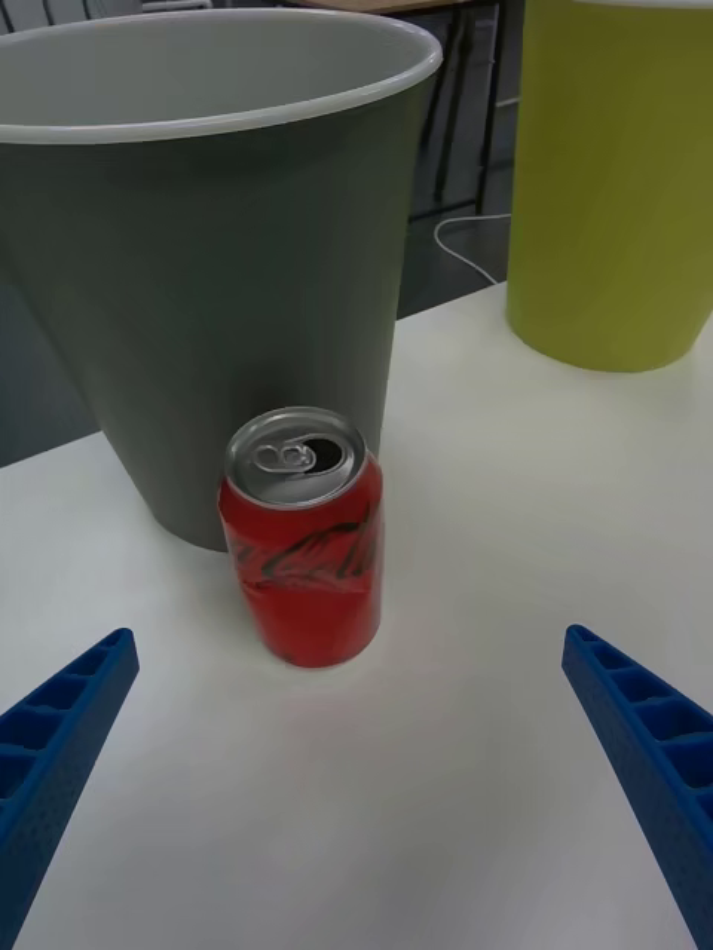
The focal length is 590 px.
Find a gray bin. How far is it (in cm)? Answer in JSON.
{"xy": [192, 232], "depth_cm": 18.9}
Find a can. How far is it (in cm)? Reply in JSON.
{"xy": [303, 515], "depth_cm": 20.6}
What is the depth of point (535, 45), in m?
0.341
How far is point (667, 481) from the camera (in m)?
0.373
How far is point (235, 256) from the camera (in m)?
0.200
